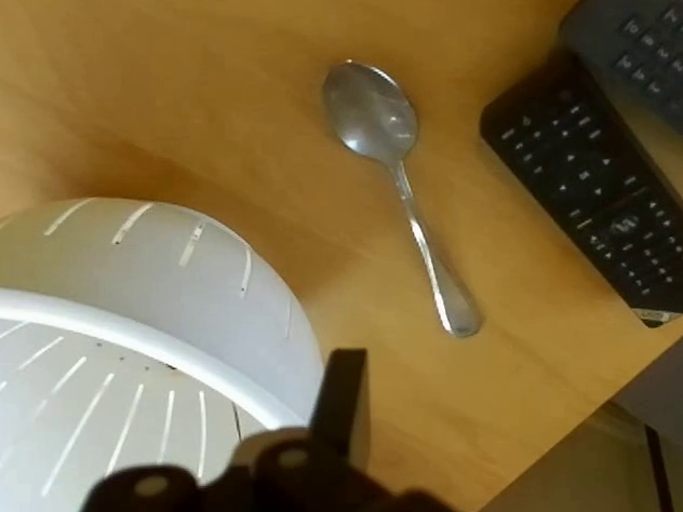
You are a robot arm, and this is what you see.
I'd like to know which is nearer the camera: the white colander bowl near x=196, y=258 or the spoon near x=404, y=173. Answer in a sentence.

Out of the white colander bowl near x=196, y=258 and the spoon near x=404, y=173, closest to the camera is the white colander bowl.

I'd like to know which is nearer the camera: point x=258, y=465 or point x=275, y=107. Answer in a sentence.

Out of point x=258, y=465 and point x=275, y=107, closest to the camera is point x=258, y=465.

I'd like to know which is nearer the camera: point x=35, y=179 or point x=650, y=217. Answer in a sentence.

Out of point x=35, y=179 and point x=650, y=217, closest to the camera is point x=650, y=217.

